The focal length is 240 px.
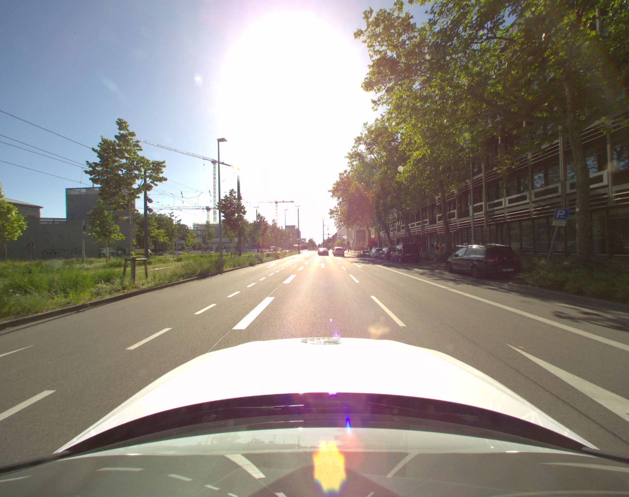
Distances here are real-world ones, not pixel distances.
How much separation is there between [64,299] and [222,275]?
6722mm

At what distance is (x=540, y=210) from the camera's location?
17537 millimetres

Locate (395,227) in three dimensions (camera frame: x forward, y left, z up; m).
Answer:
(52.39, -17.64, 4.53)

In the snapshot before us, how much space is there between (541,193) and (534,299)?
57.1 ft

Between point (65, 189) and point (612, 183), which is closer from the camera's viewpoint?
point (612, 183)

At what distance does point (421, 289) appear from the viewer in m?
8.27

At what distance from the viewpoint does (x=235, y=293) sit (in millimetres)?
8033

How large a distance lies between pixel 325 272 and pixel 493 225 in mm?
21314

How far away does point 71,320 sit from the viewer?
515cm

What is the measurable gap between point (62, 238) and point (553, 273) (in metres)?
53.6

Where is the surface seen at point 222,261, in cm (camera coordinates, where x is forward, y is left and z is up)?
(1636, 620, -84)

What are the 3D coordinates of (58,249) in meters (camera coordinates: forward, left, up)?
(35.74, 37.32, -0.10)

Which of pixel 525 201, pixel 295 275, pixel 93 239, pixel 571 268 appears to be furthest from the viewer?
pixel 93 239

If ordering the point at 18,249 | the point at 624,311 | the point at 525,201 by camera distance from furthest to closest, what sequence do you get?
the point at 18,249 → the point at 525,201 → the point at 624,311

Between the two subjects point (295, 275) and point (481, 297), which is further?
point (295, 275)

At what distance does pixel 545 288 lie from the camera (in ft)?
25.9

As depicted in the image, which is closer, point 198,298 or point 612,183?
point 198,298

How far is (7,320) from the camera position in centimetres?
471

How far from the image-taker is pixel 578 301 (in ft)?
21.3

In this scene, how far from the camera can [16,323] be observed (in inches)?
189

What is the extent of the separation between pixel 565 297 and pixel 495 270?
3666mm

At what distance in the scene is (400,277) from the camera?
39.0 feet

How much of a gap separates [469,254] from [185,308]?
1256 centimetres
